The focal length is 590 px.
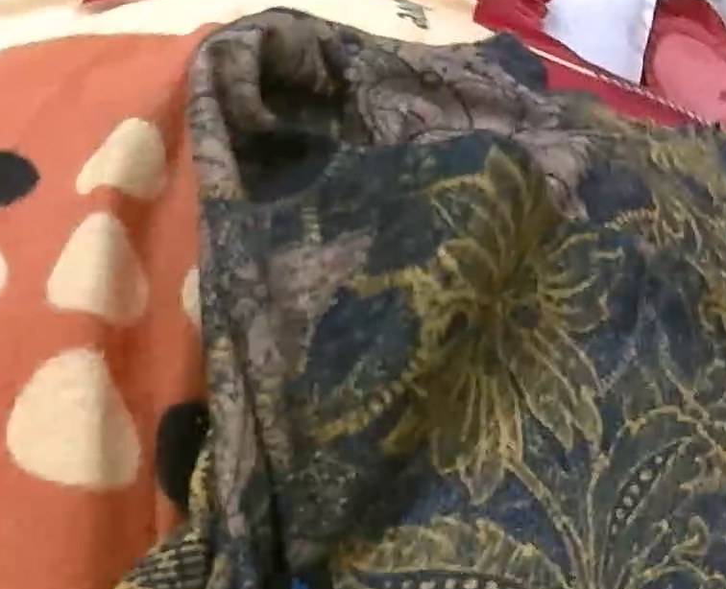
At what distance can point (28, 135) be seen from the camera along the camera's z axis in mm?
168

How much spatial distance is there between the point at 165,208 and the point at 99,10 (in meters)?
0.165

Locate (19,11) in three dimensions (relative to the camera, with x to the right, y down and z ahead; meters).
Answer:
(-0.183, -0.178, 0.271)

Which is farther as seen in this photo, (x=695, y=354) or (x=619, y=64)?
(x=619, y=64)

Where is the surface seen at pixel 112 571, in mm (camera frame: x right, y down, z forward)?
(-46, 50, 93)

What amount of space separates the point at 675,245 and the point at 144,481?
19.1 cm

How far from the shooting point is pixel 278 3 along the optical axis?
25.2cm

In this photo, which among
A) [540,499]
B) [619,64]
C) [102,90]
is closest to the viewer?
[540,499]

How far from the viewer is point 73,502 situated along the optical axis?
0.321 feet

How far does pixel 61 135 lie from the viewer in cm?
16.9

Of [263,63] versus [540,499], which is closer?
[540,499]

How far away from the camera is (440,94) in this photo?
0.654ft

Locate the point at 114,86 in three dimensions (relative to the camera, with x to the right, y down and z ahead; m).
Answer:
(-0.083, -0.078, 0.188)

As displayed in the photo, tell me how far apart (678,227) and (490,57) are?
0.099 meters

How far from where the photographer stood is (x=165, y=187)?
0.163 metres

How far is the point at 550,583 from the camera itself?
11.5 centimetres

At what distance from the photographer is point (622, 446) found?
14.8cm

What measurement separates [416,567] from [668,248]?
0.491 ft

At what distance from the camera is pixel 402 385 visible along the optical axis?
123 millimetres

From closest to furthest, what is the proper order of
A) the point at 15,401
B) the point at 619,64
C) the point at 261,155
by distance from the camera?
1. the point at 15,401
2. the point at 261,155
3. the point at 619,64

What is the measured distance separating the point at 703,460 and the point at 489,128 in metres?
0.128

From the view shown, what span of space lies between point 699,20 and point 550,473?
0.953 metres

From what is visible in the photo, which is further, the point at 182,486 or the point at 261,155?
the point at 261,155
